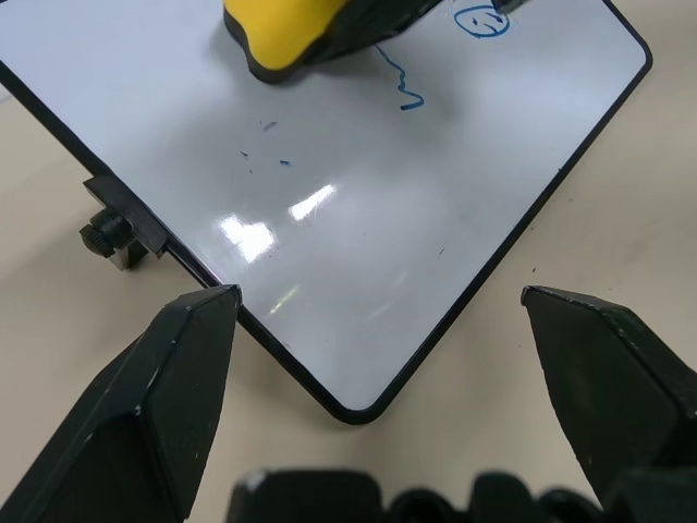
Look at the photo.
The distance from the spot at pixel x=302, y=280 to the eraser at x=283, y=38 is 0.08 m.
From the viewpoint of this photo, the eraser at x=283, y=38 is 0.15 m away.
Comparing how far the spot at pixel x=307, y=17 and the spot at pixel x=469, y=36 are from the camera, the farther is the spot at pixel x=469, y=36.
